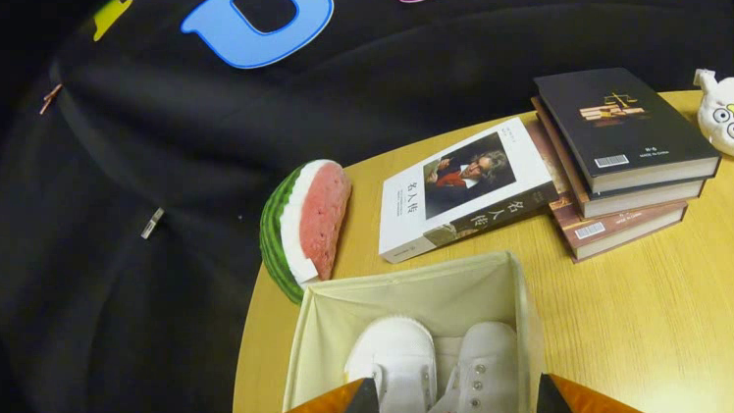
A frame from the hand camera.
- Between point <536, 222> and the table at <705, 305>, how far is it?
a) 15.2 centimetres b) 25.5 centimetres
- b
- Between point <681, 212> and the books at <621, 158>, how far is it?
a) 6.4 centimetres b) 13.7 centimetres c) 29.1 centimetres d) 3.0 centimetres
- b
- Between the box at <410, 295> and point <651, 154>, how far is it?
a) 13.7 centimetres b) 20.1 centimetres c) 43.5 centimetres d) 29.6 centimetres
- d
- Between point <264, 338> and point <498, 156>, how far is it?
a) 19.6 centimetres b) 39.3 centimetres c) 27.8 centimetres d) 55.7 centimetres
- d
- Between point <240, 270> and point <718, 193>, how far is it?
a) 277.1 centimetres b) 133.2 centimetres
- b
